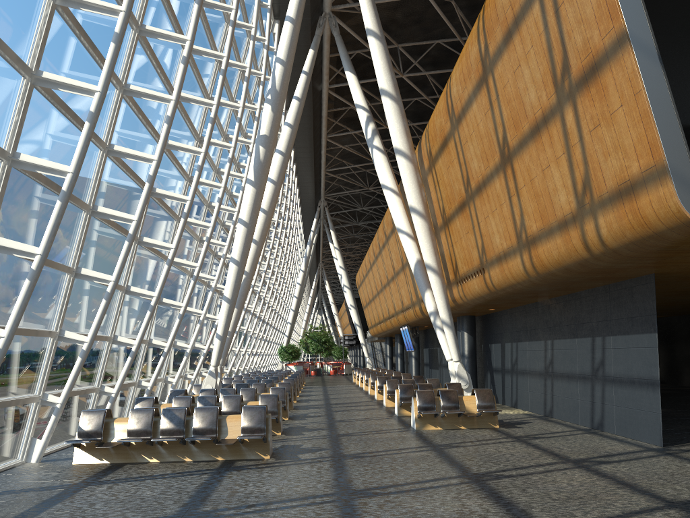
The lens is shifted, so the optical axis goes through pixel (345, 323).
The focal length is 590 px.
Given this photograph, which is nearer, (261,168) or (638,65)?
(638,65)

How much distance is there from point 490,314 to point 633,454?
1100 centimetres

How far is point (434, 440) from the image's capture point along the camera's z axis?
1163 centimetres

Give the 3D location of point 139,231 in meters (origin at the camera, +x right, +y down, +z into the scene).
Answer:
(-4.49, -2.01, 12.99)

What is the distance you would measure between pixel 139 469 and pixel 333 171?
42.6m

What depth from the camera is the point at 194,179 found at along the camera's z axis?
13.1m

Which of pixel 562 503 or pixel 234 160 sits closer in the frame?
pixel 562 503

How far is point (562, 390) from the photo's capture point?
47.5 ft

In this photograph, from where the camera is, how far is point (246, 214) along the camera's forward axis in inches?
667

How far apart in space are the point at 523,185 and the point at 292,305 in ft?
131

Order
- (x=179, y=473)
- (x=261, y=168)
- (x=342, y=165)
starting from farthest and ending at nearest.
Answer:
1. (x=342, y=165)
2. (x=261, y=168)
3. (x=179, y=473)

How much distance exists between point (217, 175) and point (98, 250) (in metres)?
8.53

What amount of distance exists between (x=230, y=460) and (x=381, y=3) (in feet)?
76.4

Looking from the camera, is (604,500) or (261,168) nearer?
(604,500)

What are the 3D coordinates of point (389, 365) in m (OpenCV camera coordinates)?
(3.36, 3.17, 45.23)

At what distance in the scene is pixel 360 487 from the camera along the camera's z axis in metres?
7.64

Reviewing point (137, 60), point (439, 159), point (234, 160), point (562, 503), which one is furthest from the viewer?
point (234, 160)

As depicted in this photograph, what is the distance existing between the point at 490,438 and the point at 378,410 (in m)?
6.70

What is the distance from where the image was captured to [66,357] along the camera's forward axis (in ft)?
35.9

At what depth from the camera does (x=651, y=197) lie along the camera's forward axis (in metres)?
7.17

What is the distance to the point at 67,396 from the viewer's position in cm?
1011

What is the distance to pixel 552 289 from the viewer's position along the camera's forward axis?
42.0 ft

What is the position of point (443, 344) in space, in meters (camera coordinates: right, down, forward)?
(3.17, 0.67, 19.10)
